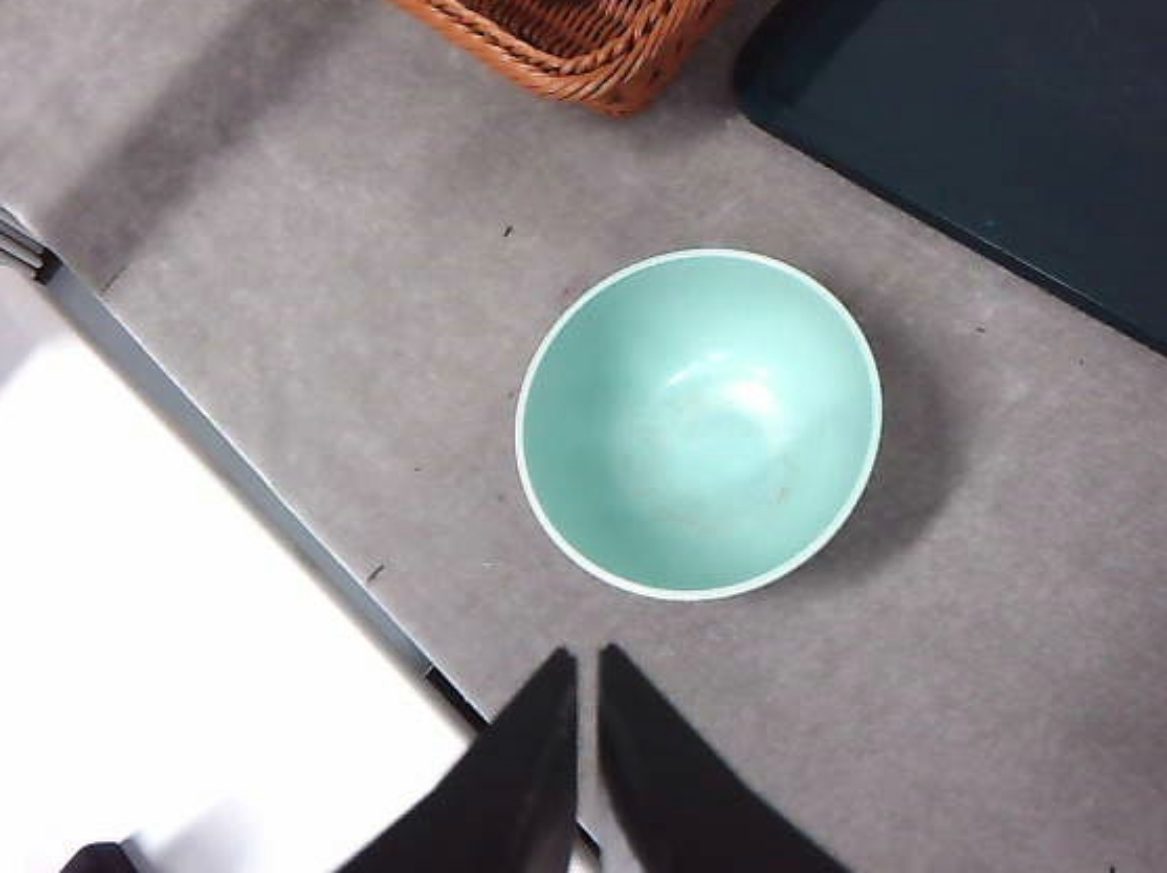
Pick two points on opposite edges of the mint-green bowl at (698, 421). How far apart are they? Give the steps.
Physical size ~ 12.1 cm
Edge pixels: (516, 424), (881, 424)
Apparent size = 881 - 516 = 365 px
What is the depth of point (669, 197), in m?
0.400
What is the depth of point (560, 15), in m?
0.439
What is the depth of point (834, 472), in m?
0.319
